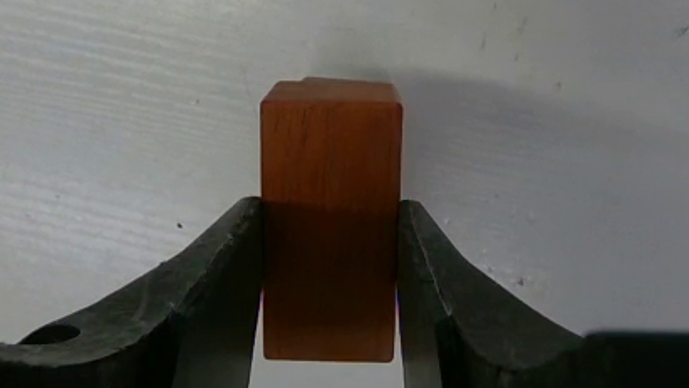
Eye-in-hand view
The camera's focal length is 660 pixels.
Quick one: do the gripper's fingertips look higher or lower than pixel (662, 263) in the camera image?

In the camera image, the gripper's fingertips appear higher than pixel (662, 263).

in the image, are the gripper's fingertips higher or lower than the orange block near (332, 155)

In the image, the gripper's fingertips appear lower than the orange block near (332, 155).

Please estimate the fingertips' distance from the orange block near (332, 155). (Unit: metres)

Around 0.017 metres to the orange block near (332, 155).

